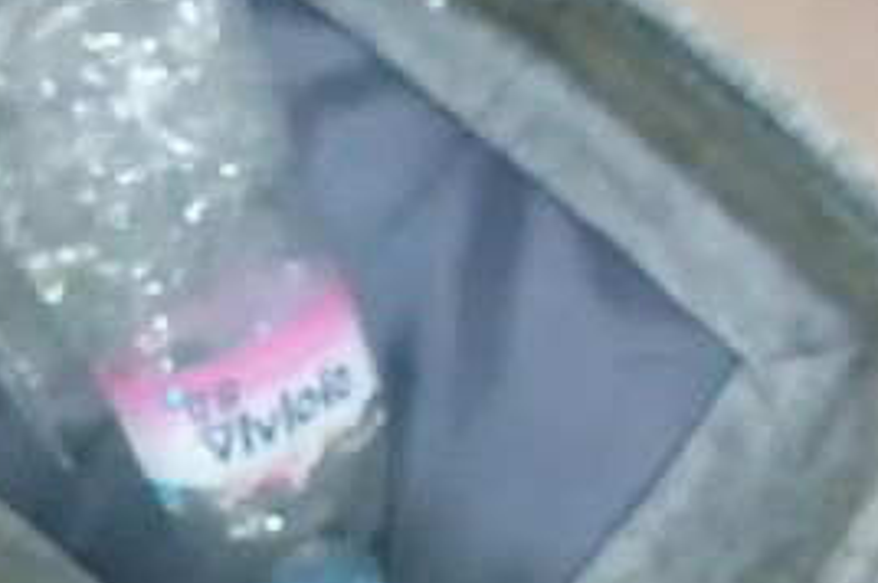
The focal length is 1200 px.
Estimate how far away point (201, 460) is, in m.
0.26
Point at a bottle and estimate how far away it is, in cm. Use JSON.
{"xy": [122, 178], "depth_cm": 25.4}
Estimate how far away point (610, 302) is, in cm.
31.2
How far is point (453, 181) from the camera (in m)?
0.32
